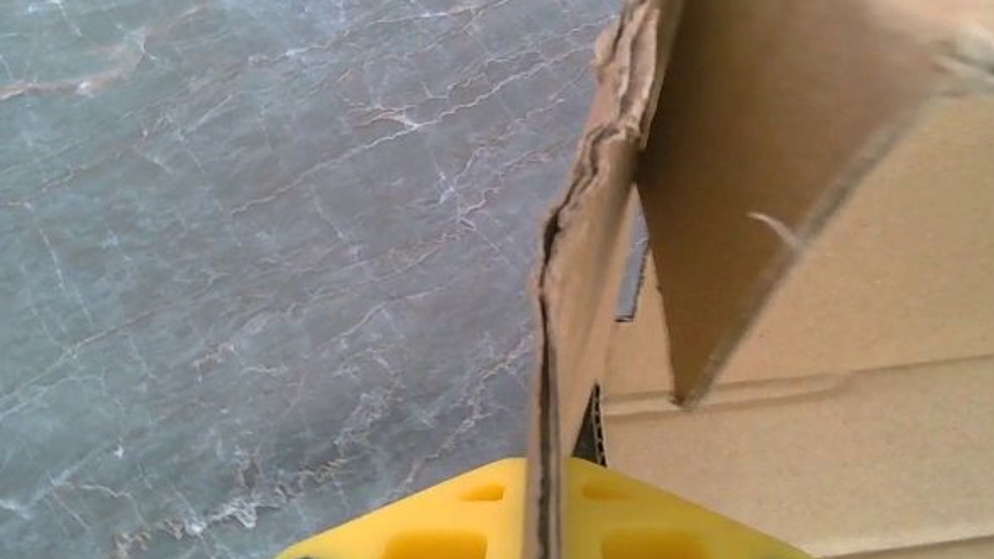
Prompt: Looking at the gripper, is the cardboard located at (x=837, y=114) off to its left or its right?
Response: Right.

